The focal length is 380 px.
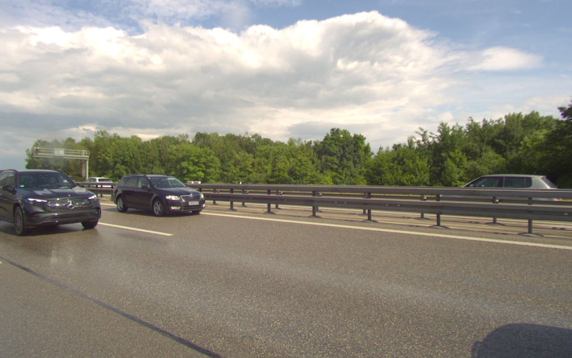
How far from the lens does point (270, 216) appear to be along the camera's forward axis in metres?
13.1

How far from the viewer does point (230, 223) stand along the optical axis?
36.5 feet

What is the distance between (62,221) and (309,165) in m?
52.4

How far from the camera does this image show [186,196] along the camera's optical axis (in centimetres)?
1324

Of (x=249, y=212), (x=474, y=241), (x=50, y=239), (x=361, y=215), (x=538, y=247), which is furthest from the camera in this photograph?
(x=249, y=212)

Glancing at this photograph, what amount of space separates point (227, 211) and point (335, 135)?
57.2 meters

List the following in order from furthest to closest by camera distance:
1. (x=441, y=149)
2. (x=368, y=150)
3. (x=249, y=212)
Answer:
(x=368, y=150), (x=441, y=149), (x=249, y=212)

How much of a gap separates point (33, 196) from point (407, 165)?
5137 cm

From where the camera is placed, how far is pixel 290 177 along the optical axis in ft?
199

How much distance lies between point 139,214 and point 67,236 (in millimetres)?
4836

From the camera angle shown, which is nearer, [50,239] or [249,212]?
[50,239]

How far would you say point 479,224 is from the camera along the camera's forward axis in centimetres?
1112

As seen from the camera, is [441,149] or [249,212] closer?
[249,212]

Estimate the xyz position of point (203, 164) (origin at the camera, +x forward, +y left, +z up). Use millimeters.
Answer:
(73255, 16275, 2746)

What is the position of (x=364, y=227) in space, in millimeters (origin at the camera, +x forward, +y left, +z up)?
(10422, -2101, -1264)

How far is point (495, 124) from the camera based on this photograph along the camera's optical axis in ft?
197

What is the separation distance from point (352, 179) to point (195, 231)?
58.0 metres

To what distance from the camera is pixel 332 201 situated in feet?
39.3

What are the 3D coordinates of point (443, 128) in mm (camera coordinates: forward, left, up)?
(53696, -21748, 6805)

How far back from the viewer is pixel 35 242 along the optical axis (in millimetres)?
8420

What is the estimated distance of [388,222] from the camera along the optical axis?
11.5 m

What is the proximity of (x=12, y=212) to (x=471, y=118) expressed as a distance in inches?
2916
